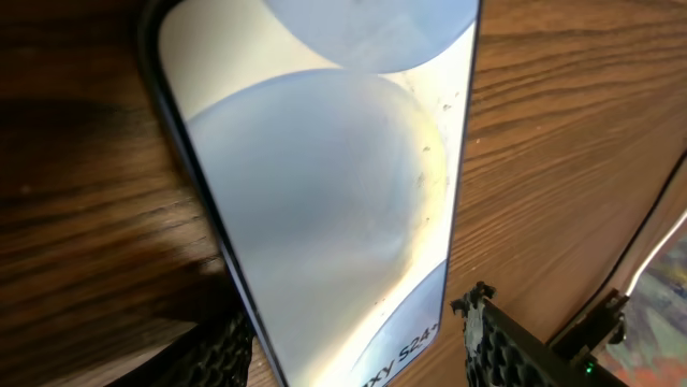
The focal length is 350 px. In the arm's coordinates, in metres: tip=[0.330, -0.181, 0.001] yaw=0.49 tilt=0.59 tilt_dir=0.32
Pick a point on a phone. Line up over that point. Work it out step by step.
Phone: pixel (311, 89)
Where the gripper would land: (323, 294)
Offset right in the image ≈ -0.001 m
Offset up in the image ≈ 0.060 m
Image right, in the arm's axes = (cos(yaw), sin(yaw)) = (cos(0.49), sin(0.49)) = (0.882, 0.471)
Image up, in the arm's axes = (-sin(yaw), cos(yaw)) = (-0.471, 0.882)
Move = offset right · image right + offset up · image up = -0.001 · (0.882, 0.471) + 0.060 · (-0.471, 0.882) = (-0.029, 0.052) m
New position = tip + move = (0.330, -0.181) + (-0.029, 0.052) = (0.301, -0.129) m
Length of the move = √((-0.029)² + 0.052²) = 0.060 m
Already lined up (within 0.02 m)? 0.060 ≥ 0.02, so no
